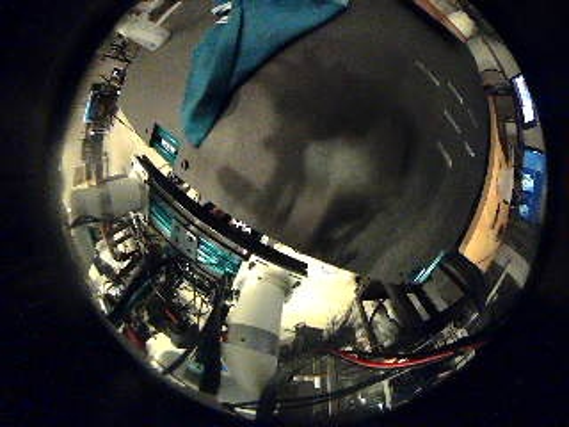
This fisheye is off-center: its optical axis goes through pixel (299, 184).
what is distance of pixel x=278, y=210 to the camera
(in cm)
14.7 cm
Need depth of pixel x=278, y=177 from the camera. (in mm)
142 mm
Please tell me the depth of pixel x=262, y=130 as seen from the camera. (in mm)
135 mm
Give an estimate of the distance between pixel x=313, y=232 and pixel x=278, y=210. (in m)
0.049 m
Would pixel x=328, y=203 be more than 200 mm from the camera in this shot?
no
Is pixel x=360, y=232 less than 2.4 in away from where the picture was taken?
no
